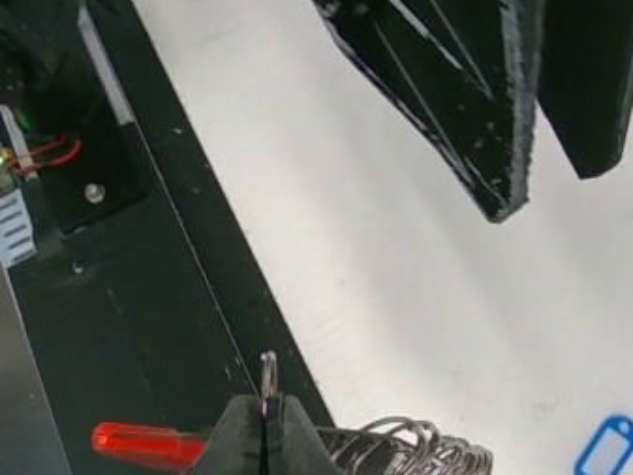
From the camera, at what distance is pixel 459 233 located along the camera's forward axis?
0.530 m

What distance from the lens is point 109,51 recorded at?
2.062 ft

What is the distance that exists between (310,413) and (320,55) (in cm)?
26.3

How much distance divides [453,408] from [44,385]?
0.265 m

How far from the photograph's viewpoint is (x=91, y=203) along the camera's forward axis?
0.569 m

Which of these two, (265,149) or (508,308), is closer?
(508,308)

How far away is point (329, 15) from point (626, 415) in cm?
33.4

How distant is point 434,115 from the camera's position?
0.245m

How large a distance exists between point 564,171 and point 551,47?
0.913 ft

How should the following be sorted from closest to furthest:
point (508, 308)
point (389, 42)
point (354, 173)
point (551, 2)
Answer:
point (389, 42) < point (551, 2) < point (508, 308) < point (354, 173)

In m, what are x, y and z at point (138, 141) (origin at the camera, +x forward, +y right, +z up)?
(0.590, -0.131, 0.069)

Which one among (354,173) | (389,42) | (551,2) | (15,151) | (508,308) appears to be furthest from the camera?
(15,151)

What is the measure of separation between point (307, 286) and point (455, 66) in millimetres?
308

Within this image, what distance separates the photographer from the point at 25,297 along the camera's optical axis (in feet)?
1.798

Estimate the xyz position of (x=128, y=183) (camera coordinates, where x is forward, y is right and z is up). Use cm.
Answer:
(57.3, -13.4, 3.8)

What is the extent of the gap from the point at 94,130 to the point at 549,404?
1.203 feet

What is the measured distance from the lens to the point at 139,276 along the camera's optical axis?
54.5cm

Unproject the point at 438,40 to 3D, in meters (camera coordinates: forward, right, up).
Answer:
(0.235, 0.034, 0.055)

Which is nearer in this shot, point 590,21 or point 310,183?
point 590,21

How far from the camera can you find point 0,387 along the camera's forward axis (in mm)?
524

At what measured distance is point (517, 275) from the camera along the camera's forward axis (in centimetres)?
51.4

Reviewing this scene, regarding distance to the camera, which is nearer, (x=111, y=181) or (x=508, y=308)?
(x=508, y=308)

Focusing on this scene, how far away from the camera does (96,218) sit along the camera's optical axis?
1.852 ft
